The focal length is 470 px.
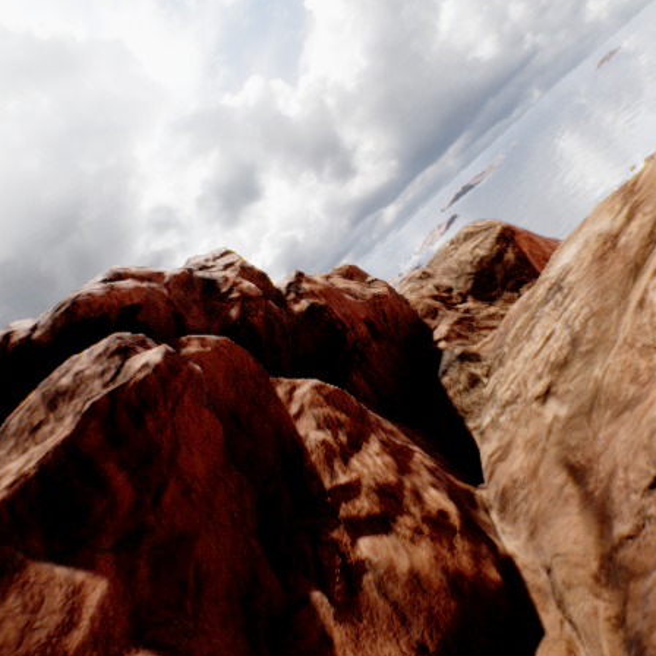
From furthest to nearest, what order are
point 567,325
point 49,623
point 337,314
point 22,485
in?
point 337,314, point 567,325, point 22,485, point 49,623

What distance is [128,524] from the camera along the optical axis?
6775 millimetres

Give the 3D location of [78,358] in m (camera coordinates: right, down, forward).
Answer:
(-5.03, 0.55, 9.70)

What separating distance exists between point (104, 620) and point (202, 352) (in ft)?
22.2

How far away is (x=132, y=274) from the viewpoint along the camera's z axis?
13.5 metres

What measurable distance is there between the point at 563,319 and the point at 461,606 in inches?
274

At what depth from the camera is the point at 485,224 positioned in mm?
27786

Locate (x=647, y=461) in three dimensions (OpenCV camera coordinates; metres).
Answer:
(4.39, 1.80, 6.48)

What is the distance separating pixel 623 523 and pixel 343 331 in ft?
38.1

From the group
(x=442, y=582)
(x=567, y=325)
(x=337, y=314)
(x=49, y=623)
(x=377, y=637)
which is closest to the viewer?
(x=49, y=623)

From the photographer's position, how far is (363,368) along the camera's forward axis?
17.1 metres

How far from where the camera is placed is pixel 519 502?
10327 millimetres

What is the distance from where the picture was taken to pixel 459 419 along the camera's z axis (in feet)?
49.7

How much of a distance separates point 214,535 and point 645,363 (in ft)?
24.9

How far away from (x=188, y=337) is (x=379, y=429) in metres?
5.46

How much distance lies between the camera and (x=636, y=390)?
7.71m

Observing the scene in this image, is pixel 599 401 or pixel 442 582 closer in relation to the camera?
pixel 442 582

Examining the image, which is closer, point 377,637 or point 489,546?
point 377,637

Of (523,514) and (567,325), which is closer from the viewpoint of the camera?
(523,514)

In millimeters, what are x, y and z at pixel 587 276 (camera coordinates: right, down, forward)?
(6278, -1295, 11065)

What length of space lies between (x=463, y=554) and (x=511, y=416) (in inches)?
181

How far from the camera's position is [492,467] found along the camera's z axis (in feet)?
39.3

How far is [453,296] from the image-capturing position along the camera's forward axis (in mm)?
23611
